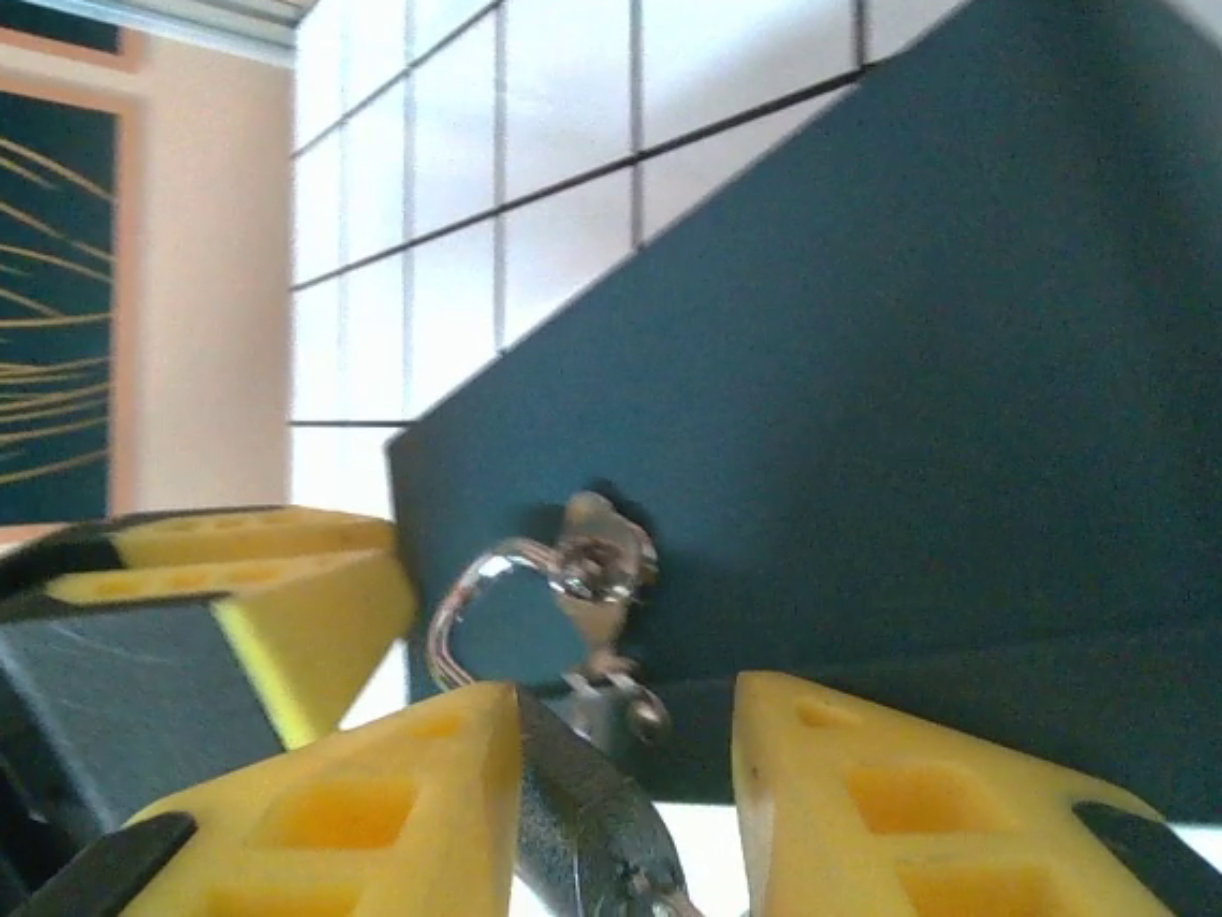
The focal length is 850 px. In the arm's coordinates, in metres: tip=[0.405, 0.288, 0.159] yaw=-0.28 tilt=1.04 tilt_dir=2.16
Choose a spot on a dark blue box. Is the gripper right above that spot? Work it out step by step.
Dark blue box: at (885, 381)
Where the gripper would land: (725, 703)
Gap right in the image ≈ 0.026 m
Gap up in the image ≈ 0.036 m
Image right, in the arm's axes = (cos(yaw), sin(yaw)) = (cos(-0.28), sin(-0.28)) = (0.961, -0.276)
Image up, in the arm's axes = (-sin(yaw), cos(yaw)) = (0.276, 0.961)
Move = gap right * image right + gap up * image up = 0.026 * (0.961, -0.276) + 0.036 * (0.276, 0.961) = (0.035, 0.027) m
Goal = tip + move = (0.405, 0.288) + (0.035, 0.027) = (0.440, 0.315) m
Distance to move = sqrt(0.035^2 + 0.027^2) = 0.044 m
Lined up (within 0.02 m)? 0.044 >= 0.02, so no
